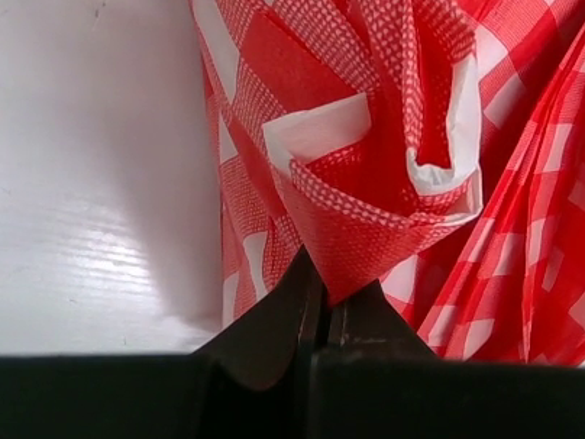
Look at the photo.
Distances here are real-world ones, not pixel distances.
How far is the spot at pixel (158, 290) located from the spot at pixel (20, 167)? Estimated: 3.5 inches.
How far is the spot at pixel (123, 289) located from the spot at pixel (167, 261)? Estimated: 0.9 inches.
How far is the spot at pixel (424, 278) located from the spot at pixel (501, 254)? Estimated: 2.2 inches.
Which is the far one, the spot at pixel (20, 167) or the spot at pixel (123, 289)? The spot at pixel (123, 289), by depth.
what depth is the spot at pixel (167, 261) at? Somewhere near 11.2 inches.
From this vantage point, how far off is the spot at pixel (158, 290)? Approximately 11.5 inches.
